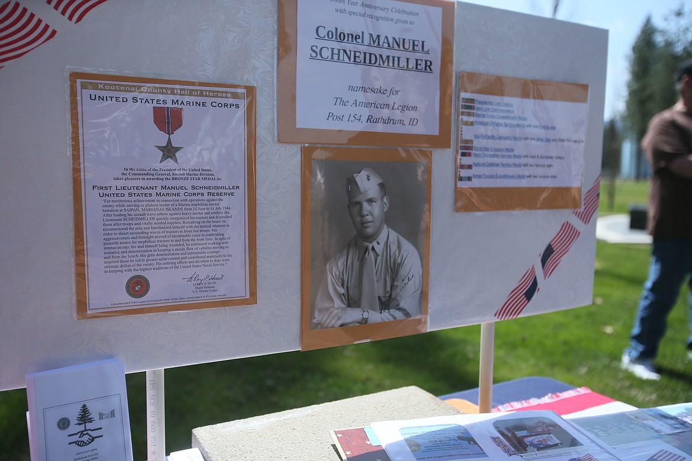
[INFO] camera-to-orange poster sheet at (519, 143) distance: 1125 mm.
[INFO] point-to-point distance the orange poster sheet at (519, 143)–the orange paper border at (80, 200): 659 mm.
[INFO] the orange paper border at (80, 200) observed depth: 849 mm.
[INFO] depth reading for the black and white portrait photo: 1005 mm.
